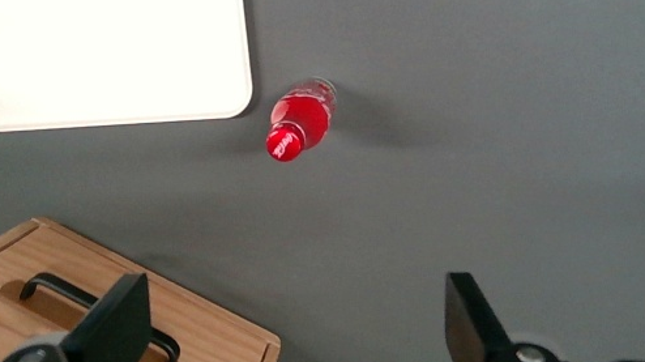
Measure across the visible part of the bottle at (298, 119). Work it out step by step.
True size ≈ 5.3 cm
Opposite edges: (272, 113), (329, 127)
Size in pixels = √((329 - 272)² + (127 - 113)²) = 59 px
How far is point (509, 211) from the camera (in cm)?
55.8
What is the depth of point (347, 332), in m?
0.604
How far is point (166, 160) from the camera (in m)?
0.577
